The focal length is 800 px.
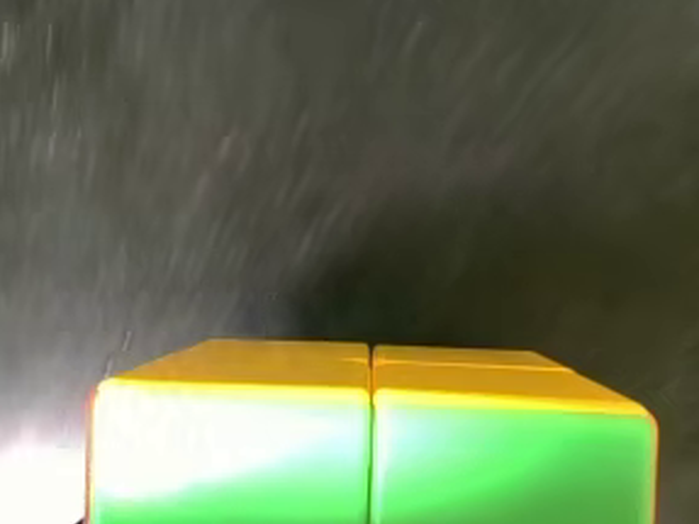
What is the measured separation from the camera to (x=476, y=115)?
154 millimetres

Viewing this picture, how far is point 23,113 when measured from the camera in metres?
0.15

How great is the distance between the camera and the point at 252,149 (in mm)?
153

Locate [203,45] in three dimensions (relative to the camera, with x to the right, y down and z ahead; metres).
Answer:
(-0.028, -0.042, 0.154)

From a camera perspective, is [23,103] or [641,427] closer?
[641,427]

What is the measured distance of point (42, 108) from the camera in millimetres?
153

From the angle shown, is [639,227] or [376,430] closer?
[376,430]

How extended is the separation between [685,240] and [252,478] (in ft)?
0.37

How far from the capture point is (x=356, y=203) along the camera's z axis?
0.15m

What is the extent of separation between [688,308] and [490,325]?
0.04m

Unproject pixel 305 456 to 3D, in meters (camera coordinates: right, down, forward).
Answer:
(-0.004, 0.017, 0.071)

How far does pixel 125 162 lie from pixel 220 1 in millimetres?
36

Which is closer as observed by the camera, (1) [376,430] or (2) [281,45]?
(1) [376,430]

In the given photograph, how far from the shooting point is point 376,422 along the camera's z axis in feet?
0.23

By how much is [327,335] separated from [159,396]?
0.259ft

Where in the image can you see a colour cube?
[368, 520]

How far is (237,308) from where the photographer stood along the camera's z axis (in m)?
0.15

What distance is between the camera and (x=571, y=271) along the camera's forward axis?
15.2 centimetres
